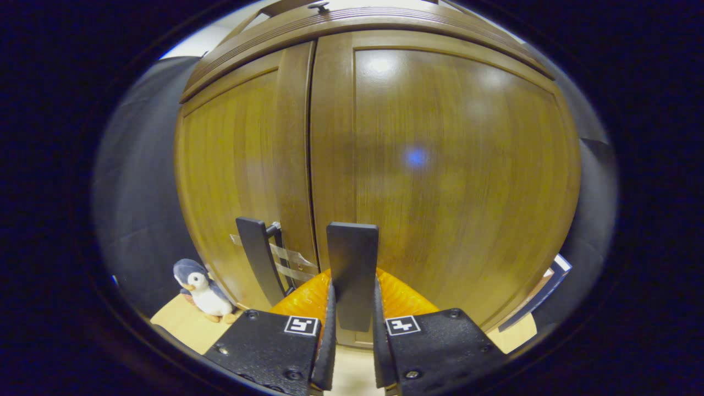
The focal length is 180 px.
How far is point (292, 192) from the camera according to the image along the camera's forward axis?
14.5 centimetres

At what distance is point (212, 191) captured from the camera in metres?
0.169

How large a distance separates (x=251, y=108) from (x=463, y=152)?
0.194m

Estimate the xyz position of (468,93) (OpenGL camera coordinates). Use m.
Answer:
(0.090, 0.096, -0.088)

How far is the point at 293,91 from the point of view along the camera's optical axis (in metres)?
0.116

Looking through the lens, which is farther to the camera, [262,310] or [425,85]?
[262,310]

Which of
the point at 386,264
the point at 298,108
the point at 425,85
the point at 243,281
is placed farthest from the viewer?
the point at 243,281

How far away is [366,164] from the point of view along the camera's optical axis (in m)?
0.125

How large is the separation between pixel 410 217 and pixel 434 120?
86mm

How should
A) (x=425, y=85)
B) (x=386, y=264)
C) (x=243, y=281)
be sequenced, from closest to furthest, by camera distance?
(x=425, y=85)
(x=386, y=264)
(x=243, y=281)

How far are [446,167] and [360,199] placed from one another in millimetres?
71

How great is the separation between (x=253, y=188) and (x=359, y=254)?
12.4 centimetres

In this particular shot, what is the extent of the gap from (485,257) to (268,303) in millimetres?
328

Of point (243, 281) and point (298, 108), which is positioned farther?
point (243, 281)

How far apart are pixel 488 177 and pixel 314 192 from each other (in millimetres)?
144

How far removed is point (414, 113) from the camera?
0.346ft

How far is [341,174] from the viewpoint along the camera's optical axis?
5.16 inches

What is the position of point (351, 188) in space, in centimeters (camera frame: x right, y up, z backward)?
(-0.1, 1.1, -13.3)

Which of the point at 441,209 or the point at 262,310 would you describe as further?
the point at 262,310

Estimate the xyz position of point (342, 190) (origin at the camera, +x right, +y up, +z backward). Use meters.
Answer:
(-0.008, 0.011, -0.135)

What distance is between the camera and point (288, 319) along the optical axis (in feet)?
0.206

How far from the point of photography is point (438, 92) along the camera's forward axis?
95mm

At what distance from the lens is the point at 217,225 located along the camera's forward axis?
0.186m
